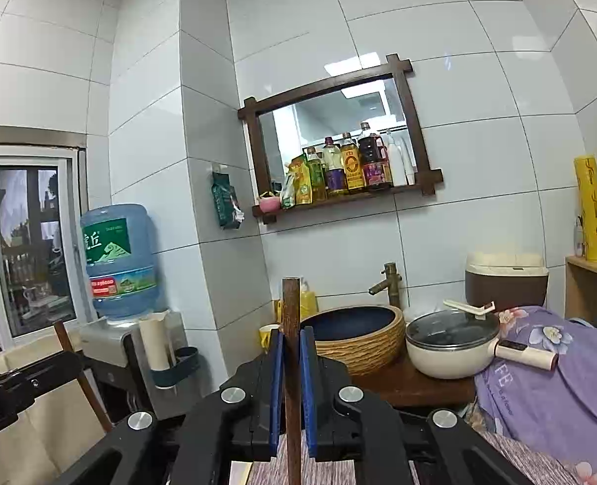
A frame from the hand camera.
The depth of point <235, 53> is 131.4 cm.
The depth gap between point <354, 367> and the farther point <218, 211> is 27.6 cm.
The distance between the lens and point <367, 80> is 107.7 cm.
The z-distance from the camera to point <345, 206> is 118.6 cm.
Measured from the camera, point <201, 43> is 108.1 cm away.
